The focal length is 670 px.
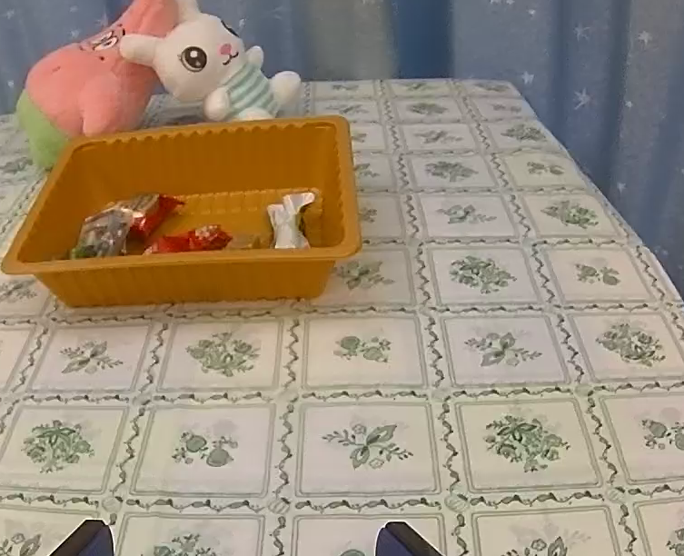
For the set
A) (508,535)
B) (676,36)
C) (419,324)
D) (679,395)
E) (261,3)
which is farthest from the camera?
(261,3)

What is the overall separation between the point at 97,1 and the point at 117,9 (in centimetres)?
4.1

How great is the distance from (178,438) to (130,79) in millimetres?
455

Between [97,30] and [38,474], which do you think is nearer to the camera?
[38,474]

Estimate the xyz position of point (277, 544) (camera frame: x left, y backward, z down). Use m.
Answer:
(0.034, -0.353, 0.146)

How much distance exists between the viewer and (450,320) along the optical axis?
1.667 ft

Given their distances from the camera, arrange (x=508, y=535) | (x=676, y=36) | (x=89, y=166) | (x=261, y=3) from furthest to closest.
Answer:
1. (x=261, y=3)
2. (x=676, y=36)
3. (x=89, y=166)
4. (x=508, y=535)

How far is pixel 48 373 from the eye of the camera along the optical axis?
46.9cm

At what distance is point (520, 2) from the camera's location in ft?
2.916

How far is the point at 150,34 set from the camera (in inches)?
27.93

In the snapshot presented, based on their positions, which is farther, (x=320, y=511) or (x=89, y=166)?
(x=89, y=166)

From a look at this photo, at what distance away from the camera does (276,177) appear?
2.134 ft

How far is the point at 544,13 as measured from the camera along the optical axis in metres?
0.889

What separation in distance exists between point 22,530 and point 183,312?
0.712 ft

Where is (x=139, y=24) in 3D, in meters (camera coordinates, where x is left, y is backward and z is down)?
(0.218, -0.709, -0.292)

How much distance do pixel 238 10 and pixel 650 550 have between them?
0.918 metres

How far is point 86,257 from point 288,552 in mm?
304

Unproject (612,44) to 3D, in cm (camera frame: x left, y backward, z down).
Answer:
(-40.8, -91.7, -35.4)

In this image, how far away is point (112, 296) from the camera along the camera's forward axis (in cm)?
52.3

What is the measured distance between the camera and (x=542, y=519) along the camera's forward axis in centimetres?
36.2

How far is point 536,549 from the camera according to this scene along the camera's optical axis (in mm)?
347

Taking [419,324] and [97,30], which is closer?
[419,324]

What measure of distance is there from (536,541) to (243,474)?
0.584 feet
